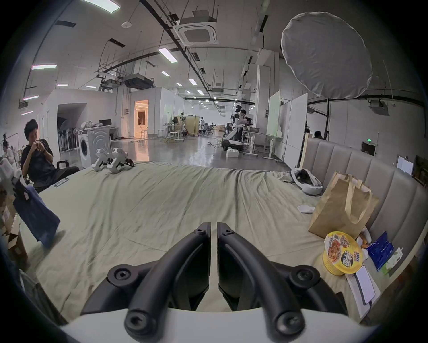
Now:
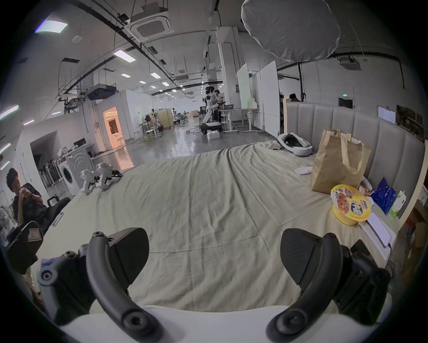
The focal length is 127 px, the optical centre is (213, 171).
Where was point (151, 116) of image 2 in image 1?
[178, 119]
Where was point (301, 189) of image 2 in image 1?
[297, 227]
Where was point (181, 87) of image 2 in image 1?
[214, 99]
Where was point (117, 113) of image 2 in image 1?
[148, 106]
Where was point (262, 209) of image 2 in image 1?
[251, 236]
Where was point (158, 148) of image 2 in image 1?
[177, 151]
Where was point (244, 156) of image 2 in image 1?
[252, 181]
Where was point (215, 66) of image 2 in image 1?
[250, 87]
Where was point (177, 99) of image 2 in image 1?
[208, 109]
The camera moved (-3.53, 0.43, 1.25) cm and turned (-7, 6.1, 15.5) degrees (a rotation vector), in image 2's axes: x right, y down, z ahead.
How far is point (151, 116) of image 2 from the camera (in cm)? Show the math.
Same point in image 1: (178, 119)
Lens distortion: too large to triangulate
Depth by eye ≈ 554.1 cm
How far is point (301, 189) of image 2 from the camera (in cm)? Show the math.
Same point in image 1: (297, 227)
Lens distortion: too large to triangulate
Depth by eye ≈ 44.4 cm
